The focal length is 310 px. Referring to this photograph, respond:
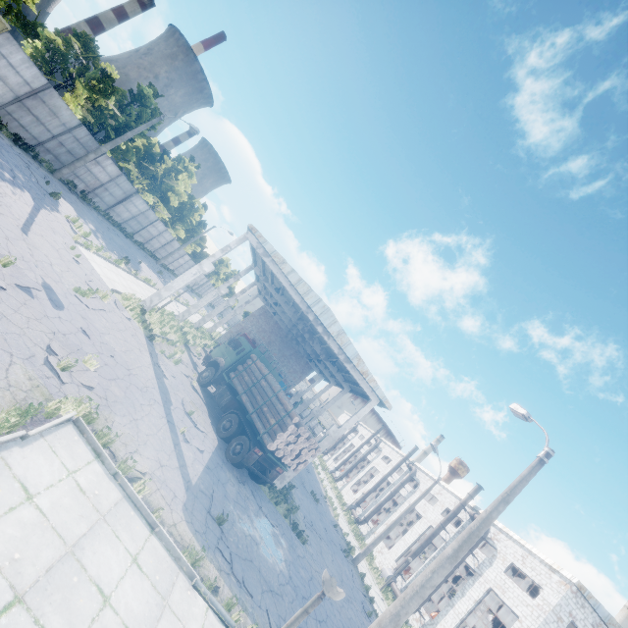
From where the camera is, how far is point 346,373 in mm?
23016

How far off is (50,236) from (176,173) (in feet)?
69.2

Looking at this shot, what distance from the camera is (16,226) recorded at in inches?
438

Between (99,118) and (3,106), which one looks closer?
(3,106)

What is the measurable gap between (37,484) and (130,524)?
207cm

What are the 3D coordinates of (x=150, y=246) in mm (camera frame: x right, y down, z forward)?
(-20634, -8489, 39656)

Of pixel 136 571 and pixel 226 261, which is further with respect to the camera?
pixel 226 261

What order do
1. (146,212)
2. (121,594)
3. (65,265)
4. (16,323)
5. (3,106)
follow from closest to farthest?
1. (121,594)
2. (16,323)
3. (65,265)
4. (3,106)
5. (146,212)

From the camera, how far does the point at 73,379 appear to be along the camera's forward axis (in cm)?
802

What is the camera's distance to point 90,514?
5.73 metres

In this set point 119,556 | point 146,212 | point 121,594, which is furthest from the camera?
point 146,212

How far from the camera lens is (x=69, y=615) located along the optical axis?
4309 millimetres

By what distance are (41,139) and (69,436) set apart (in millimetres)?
23024

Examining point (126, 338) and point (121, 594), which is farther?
point (126, 338)

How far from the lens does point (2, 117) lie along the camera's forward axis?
17828 mm

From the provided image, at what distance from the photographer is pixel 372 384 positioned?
63.0ft

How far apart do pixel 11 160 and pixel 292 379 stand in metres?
31.1

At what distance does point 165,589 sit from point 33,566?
2732 millimetres

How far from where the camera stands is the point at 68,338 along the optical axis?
9.03 metres

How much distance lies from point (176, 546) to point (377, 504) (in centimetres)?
3882

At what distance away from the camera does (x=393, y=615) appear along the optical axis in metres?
7.78

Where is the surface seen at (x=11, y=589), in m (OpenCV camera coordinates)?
(-3.80, 3.45, 3.94)

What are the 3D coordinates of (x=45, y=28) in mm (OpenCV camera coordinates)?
(-16159, -17163, 18906)
